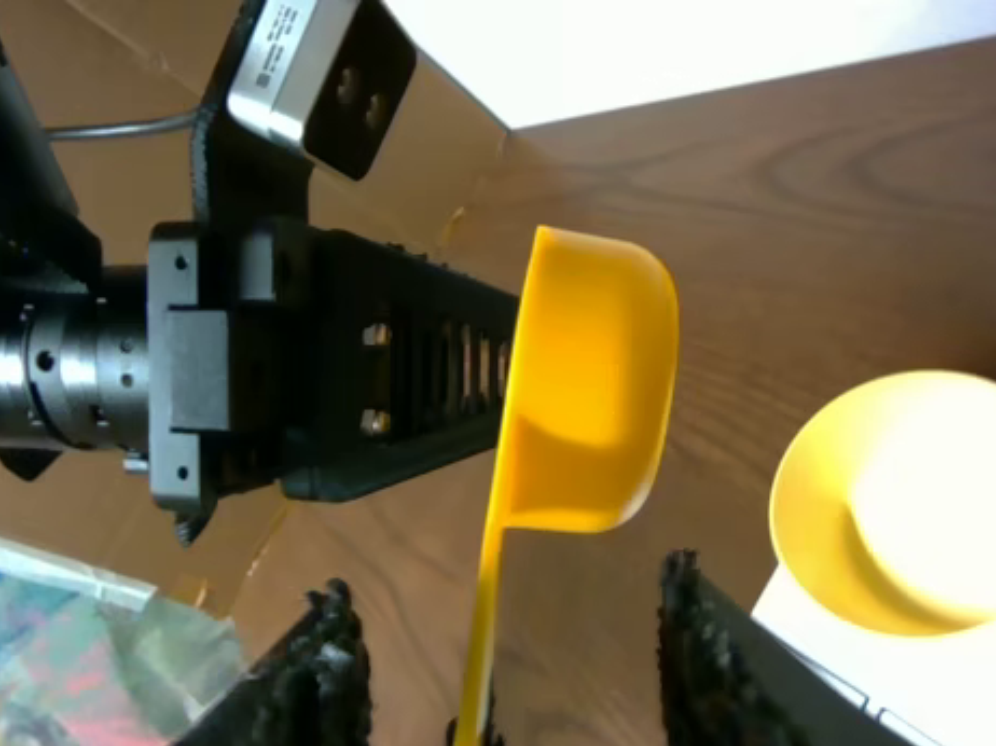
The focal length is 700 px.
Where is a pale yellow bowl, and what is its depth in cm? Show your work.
Pixel: (928, 494)
Opposite edges: (925, 371), (925, 634)
Apparent size = 634 - 371 = 263 px
Physical size ~ 11.3 cm
Depth = focal length * physical size / apparent size = 700 * 11.3 / 263 = 30.1 cm
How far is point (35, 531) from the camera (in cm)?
86.4
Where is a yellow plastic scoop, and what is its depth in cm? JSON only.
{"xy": [596, 343], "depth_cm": 11.9}
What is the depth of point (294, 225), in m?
0.154
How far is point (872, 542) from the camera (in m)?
0.336
